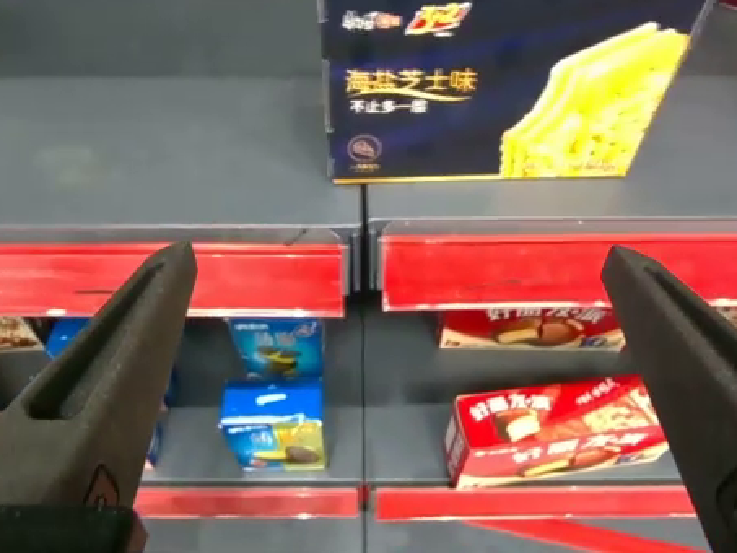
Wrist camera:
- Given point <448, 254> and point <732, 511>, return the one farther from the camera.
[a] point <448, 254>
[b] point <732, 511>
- a
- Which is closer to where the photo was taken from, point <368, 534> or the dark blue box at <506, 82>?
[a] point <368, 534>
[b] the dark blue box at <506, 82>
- b
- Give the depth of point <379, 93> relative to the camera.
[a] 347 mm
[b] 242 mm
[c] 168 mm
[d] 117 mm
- b
